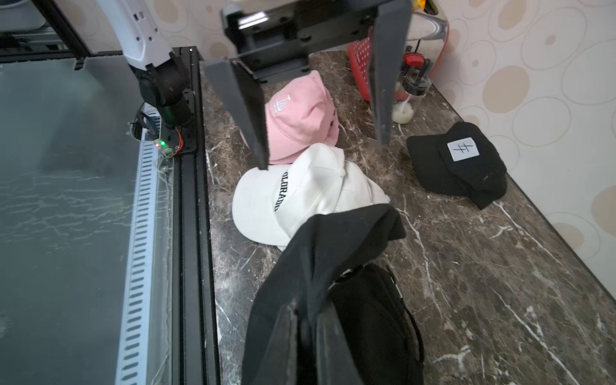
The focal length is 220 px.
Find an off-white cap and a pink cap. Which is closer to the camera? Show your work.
Off-white cap: at (321, 185), depth ≈ 32.7 cm
Pink cap: at (300, 110), depth ≈ 40.6 cm
Depths: 32.7 < 40.6
Closer to the camera: off-white cap
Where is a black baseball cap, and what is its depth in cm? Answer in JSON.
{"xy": [458, 166], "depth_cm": 48.2}
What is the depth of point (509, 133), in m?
0.559
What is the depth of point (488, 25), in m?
0.559
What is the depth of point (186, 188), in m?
0.438
